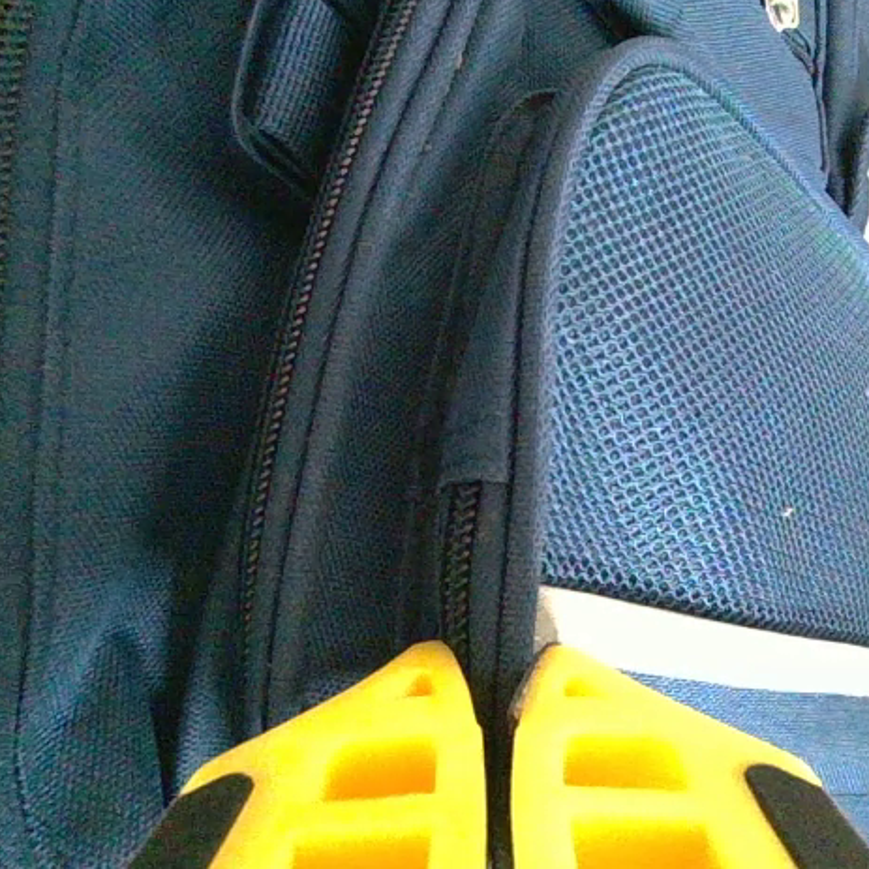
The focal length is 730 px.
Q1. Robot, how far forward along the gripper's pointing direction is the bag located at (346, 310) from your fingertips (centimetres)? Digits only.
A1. 3.5

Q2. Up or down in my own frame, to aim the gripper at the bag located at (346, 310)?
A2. up

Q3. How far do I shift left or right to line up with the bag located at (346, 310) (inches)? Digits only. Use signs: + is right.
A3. -0.9

